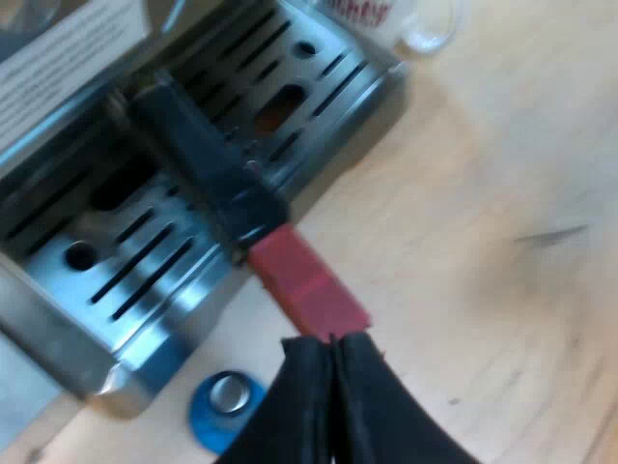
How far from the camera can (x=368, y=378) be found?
95 mm

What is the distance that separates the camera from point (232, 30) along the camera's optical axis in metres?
0.427

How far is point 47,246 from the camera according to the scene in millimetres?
338

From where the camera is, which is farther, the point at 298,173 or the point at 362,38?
the point at 362,38

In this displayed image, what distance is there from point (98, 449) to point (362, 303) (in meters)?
0.189

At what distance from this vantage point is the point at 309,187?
15.33 inches

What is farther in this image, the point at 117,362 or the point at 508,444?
the point at 508,444

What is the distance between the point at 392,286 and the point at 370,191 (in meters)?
0.079

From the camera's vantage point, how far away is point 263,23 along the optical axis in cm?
43.5

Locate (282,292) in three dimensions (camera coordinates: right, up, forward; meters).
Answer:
(-0.012, -0.016, 0.201)

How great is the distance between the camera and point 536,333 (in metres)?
0.413

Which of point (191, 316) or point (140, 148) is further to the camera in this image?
point (140, 148)

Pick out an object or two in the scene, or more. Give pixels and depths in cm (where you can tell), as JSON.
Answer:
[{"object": "slotted drip tray", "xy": [145, 267], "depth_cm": 34.0}, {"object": "counter", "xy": [483, 193], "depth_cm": 46.0}, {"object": "blue tamper", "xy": [228, 411], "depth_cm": 29.9}, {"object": "handle", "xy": [202, 160]}, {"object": "espresso machine", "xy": [57, 69]}]

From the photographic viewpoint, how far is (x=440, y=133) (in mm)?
481

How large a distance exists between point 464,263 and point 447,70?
7.29 inches

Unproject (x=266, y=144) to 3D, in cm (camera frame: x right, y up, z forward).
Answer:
(-3.3, 6.8, 38.7)

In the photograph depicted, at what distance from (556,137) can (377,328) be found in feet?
0.773

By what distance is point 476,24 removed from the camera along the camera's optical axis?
54.2 cm
